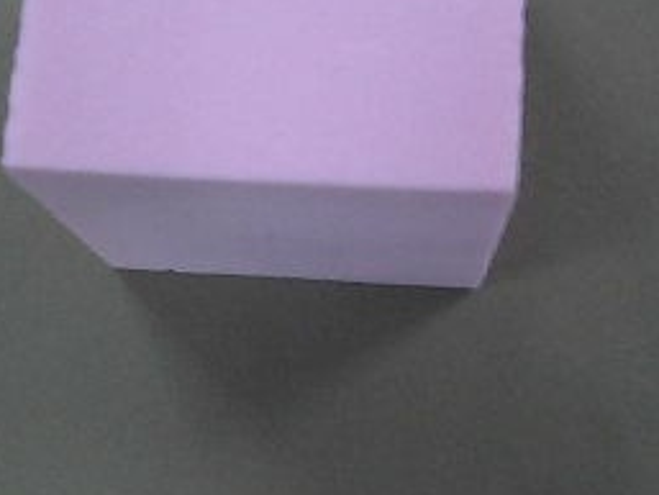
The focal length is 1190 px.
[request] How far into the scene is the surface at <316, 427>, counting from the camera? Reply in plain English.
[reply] The scene depth at the surface at <316, 427> is 197mm.
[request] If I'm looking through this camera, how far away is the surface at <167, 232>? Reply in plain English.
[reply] Seen from the camera, the surface at <167, 232> lies at a depth of 173mm.
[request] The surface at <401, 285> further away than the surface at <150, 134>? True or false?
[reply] true
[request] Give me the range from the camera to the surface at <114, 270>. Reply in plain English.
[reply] The distance from the camera to the surface at <114, 270> is 205mm.
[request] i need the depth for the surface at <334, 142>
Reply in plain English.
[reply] The scene depth at the surface at <334, 142> is 142mm.
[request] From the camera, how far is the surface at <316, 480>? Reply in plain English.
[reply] In this image, the depth of the surface at <316, 480> is roughly 195mm.
